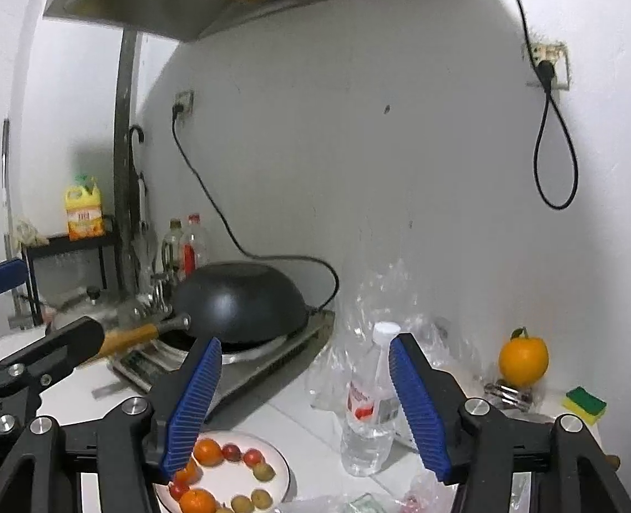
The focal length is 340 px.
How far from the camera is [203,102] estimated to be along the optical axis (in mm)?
916

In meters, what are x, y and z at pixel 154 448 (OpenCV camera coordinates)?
(-0.040, 0.048, 0.069)

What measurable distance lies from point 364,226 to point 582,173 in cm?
46.4

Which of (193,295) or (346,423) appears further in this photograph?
(193,295)

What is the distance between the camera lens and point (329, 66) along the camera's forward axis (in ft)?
2.258

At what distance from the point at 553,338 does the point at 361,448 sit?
438 mm

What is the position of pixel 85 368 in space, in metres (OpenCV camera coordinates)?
(-0.491, 0.245, 0.584)

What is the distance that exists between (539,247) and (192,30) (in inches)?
42.44

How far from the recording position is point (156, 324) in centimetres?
58.3

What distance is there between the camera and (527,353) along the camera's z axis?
1.566ft

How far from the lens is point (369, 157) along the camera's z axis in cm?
68.5

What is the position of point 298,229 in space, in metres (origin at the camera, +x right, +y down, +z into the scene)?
(-0.040, -0.064, 0.812)

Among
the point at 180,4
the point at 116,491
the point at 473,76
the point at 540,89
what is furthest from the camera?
the point at 180,4

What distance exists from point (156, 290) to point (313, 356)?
1.540ft

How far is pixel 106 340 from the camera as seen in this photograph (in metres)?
0.514

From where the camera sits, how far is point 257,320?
0.618 meters

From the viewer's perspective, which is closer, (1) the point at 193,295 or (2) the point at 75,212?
(1) the point at 193,295

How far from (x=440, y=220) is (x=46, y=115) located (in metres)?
1.325

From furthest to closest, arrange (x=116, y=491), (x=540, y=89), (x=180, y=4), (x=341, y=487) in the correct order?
(x=180, y=4)
(x=540, y=89)
(x=341, y=487)
(x=116, y=491)

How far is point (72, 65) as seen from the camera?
0.904 m

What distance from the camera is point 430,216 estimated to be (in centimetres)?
63.9

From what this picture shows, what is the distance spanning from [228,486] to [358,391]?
21.7cm

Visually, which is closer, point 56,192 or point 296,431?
point 296,431
